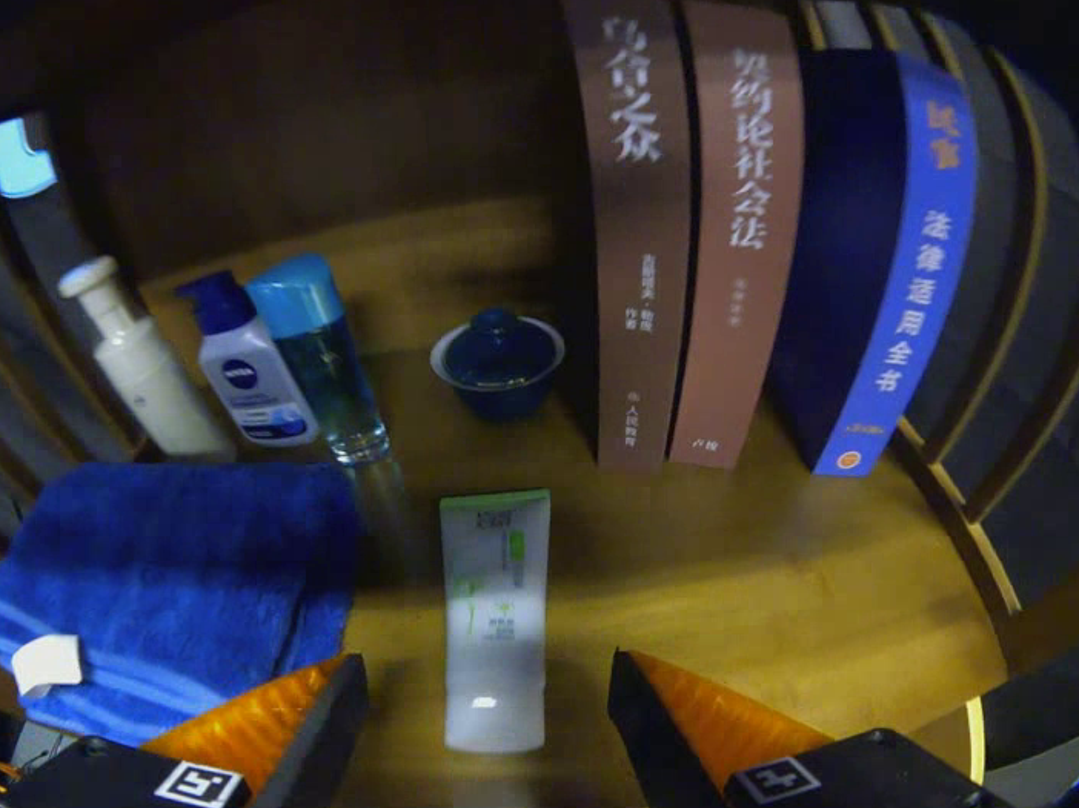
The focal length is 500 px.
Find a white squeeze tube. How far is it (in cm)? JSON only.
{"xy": [495, 616], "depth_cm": 20.5}
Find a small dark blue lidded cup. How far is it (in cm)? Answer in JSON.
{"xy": [498, 363], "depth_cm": 26.7}
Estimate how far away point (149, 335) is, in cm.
22.7
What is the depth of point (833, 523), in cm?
21.6
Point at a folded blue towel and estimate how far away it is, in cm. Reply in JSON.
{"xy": [171, 589], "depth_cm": 16.7}
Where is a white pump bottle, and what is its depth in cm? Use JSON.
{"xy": [140, 366], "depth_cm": 22.7}
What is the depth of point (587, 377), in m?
0.323
